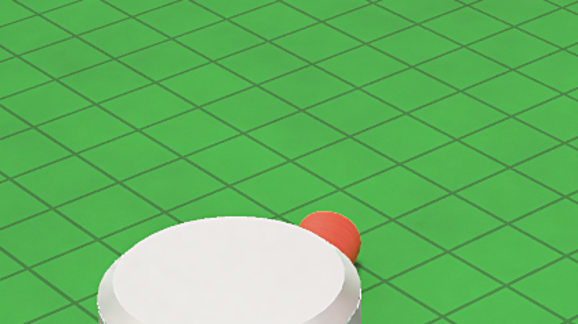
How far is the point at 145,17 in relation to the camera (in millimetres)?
951

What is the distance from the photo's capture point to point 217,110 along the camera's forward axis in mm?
869

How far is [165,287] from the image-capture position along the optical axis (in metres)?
0.522

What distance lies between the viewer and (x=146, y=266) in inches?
20.92

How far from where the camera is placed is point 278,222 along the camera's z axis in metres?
0.548

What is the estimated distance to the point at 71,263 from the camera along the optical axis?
2.514 feet

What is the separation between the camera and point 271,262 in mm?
531

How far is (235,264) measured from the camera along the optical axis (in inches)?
20.90

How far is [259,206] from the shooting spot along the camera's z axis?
79.9 centimetres
